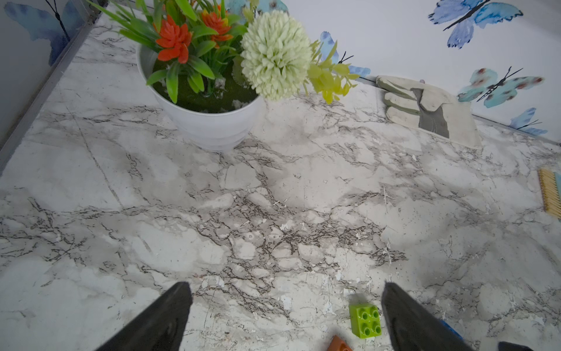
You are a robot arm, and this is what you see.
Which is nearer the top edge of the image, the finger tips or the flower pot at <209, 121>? the flower pot at <209, 121>
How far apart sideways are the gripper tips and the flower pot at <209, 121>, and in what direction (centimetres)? left 7.2 cm
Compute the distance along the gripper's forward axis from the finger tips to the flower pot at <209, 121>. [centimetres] about 13.5 cm
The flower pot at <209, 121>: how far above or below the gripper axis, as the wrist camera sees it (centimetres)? up 4.8 cm
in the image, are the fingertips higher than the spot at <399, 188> no
